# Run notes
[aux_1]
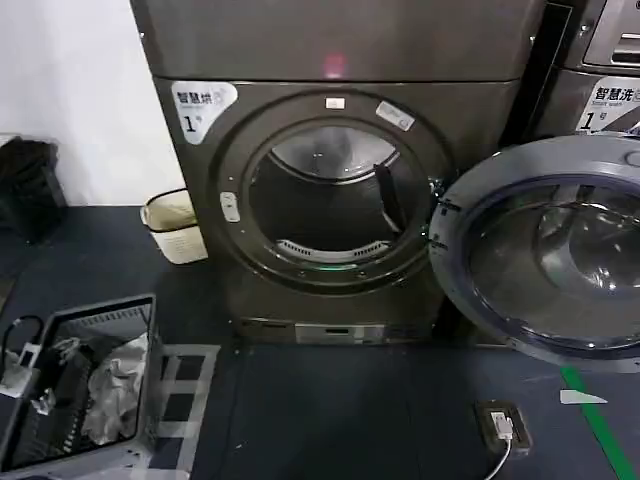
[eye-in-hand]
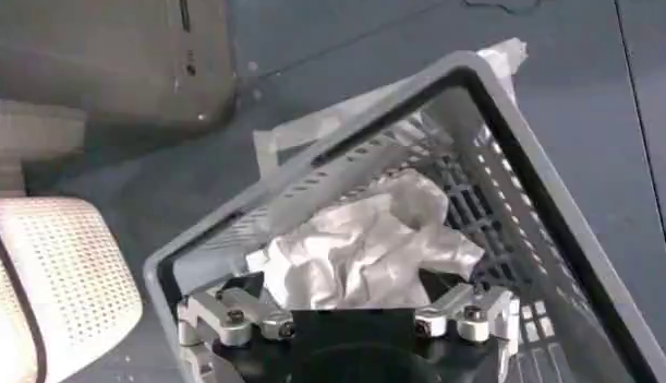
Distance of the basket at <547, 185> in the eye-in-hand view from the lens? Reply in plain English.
From where the picture was taken, the basket at <547, 185> in the eye-in-hand view is about 23.2 centimeters away.
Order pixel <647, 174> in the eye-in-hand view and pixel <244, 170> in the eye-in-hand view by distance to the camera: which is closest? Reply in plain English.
For pixel <647, 174> in the eye-in-hand view versus pixel <244, 170> in the eye-in-hand view, closer to the camera is pixel <647, 174> in the eye-in-hand view.
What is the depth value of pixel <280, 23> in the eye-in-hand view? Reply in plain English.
The camera sees pixel <280, 23> in the eye-in-hand view at a depth of 56.0 centimeters.
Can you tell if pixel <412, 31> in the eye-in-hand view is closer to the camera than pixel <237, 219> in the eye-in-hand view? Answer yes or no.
no
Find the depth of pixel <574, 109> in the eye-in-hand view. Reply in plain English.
Pixel <574, 109> in the eye-in-hand view has a depth from the camera of 40.2 centimeters.
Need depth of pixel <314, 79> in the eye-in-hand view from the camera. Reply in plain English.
Relative to the camera, pixel <314, 79> in the eye-in-hand view sits at a depth of 54.1 centimeters.
